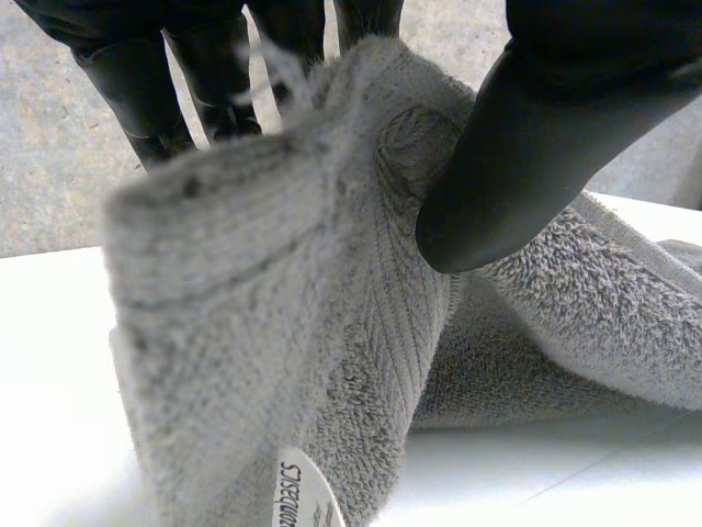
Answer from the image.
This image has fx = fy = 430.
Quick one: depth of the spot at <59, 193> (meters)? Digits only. 0.532
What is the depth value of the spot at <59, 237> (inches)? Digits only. 21.4
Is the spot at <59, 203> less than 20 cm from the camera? No
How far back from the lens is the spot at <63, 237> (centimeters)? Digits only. 54.6
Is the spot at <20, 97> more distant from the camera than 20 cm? Yes
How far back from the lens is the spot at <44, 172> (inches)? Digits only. 20.4
